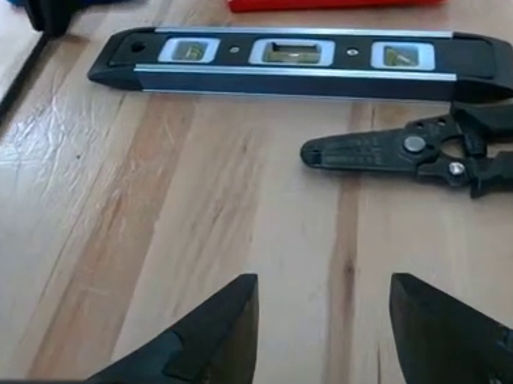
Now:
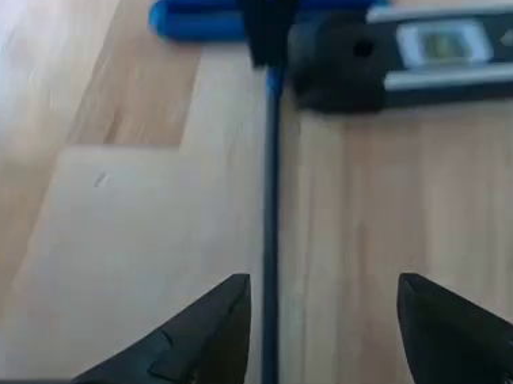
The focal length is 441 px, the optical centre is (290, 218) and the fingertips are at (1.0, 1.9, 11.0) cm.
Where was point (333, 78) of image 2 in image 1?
[110, 62]
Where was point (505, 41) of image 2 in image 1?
[230, 52]
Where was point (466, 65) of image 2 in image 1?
[195, 63]
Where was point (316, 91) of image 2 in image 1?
[97, 69]
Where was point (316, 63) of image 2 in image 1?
[108, 53]
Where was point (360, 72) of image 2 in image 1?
[128, 60]
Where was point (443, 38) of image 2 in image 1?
[193, 47]
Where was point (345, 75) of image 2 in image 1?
[118, 61]
